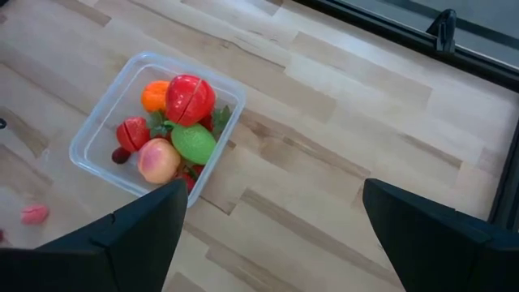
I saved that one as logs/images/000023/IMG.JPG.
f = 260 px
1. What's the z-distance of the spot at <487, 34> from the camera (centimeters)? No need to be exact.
I'd estimate 142 centimetres.
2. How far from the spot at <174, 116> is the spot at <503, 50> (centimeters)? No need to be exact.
Close to 182 centimetres.
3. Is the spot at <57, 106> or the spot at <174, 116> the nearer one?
The closer one is the spot at <174, 116>.
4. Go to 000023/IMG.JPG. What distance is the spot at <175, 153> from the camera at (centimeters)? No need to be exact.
It's about 34 centimetres away.
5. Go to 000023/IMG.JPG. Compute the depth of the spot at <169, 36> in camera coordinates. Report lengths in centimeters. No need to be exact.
Maybe 44 centimetres.
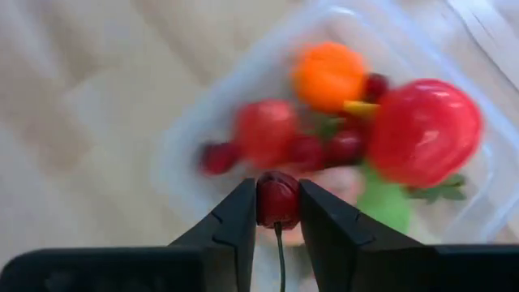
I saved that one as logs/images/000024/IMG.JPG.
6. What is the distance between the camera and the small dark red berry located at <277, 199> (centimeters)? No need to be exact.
Looks like 10 centimetres.
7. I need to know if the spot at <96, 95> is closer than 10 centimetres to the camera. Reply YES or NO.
NO
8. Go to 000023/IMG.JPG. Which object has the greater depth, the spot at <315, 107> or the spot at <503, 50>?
It would be the spot at <503, 50>.
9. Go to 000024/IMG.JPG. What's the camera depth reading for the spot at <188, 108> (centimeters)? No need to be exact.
Maybe 21 centimetres.
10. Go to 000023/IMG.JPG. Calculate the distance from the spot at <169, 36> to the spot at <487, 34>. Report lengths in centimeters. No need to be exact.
Roughly 175 centimetres.
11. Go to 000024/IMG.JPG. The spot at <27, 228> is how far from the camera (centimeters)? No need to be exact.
20 centimetres from the camera.
